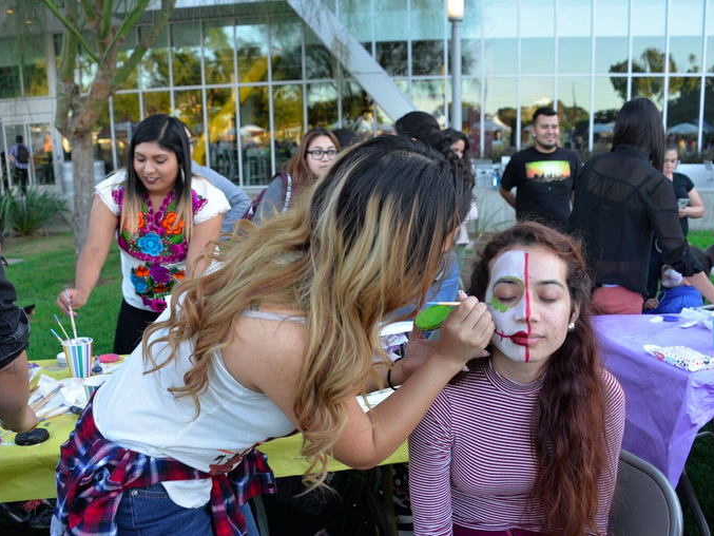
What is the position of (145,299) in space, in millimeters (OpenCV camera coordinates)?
(-924, 136, 2651)

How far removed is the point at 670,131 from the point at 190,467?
46.0 ft

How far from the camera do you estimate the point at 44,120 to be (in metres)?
14.5

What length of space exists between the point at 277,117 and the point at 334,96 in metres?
1.33

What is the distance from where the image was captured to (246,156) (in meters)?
13.6

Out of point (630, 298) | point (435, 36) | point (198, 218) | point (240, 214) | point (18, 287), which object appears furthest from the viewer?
point (435, 36)

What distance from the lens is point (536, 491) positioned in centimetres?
160

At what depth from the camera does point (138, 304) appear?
2680 mm

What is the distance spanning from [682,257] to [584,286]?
4.97 feet

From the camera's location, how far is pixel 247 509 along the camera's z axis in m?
1.52

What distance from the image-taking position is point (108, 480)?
3.96 ft

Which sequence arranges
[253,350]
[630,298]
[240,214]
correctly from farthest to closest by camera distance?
1. [240,214]
2. [630,298]
3. [253,350]

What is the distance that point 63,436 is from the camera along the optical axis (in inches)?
72.4

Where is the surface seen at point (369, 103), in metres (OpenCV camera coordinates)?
(0.27, -3.48, 12.95)

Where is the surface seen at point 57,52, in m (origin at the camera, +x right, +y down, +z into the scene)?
(-6.71, -4.83, 13.61)

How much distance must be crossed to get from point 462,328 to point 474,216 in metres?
3.82

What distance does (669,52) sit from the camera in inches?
498

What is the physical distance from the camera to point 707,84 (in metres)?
12.8

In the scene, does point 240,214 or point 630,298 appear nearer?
point 630,298

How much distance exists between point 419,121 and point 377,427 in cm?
242

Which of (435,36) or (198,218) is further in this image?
(435,36)

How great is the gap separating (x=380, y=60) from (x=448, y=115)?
1875 mm

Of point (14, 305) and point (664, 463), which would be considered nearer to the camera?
point (14, 305)
